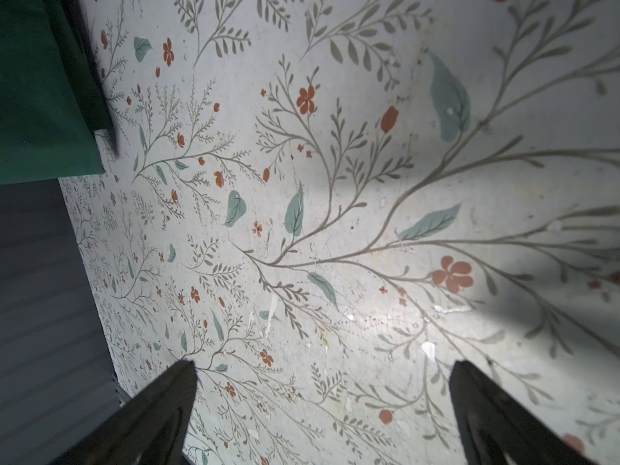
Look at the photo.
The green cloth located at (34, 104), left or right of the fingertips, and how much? Left: 11.0 in
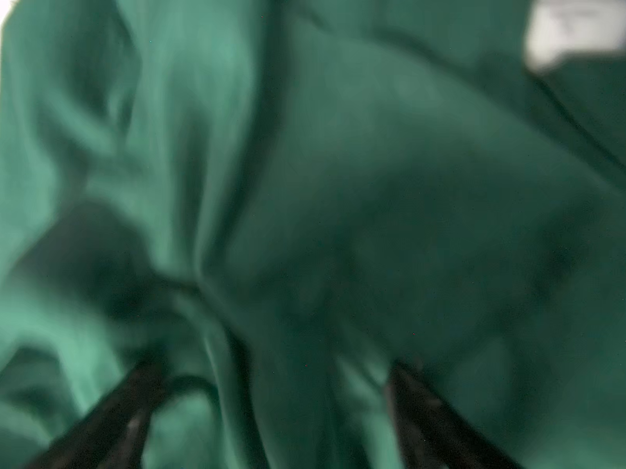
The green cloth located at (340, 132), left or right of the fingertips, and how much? Right: 0.9 in
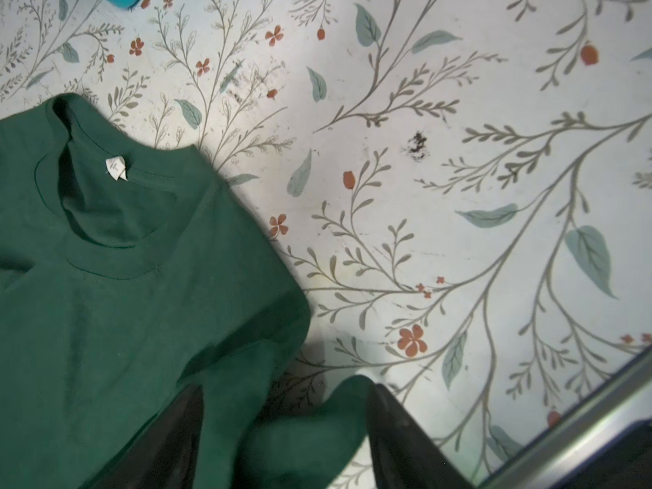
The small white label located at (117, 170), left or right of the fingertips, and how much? Left: 5.4 in
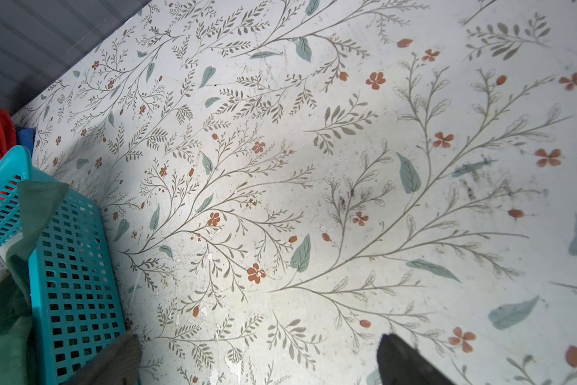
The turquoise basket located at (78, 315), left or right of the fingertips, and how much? Left: 6.9 in
